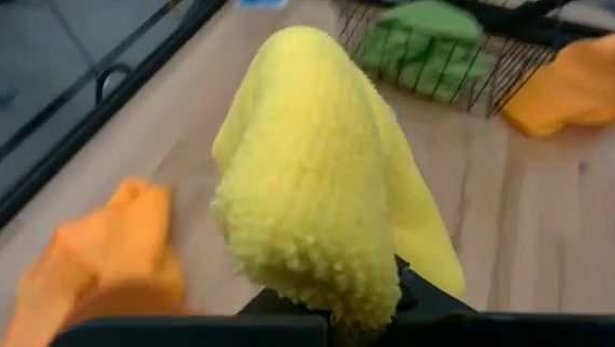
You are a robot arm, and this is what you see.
Depth to the yellow towel near (325,294), please.
[A] 36 millimetres [B] 109 millimetres [C] 62 millimetres
Answer: C
Of pixel (273,244) and pixel (544,305), which is a longer way from the camera?
[A] pixel (544,305) [B] pixel (273,244)
Answer: A
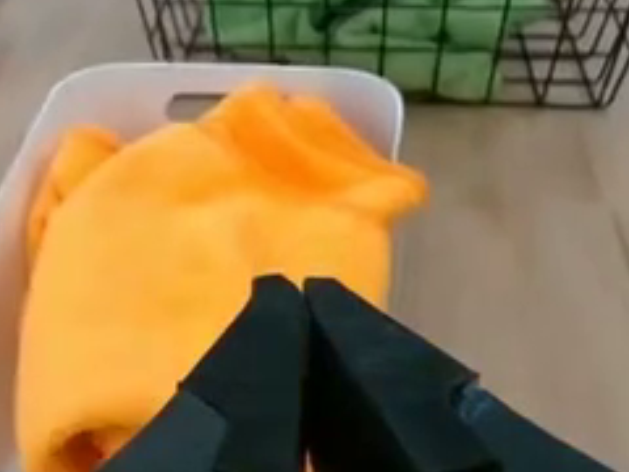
Depth to pixel (402,452), please.
[A] 140 millimetres [B] 16 millimetres [C] 32 millimetres [D] 67 millimetres
Answer: D
Of pixel (596,90) and pixel (163,108), which is a longer way from the camera?
[A] pixel (596,90) [B] pixel (163,108)
Answer: A
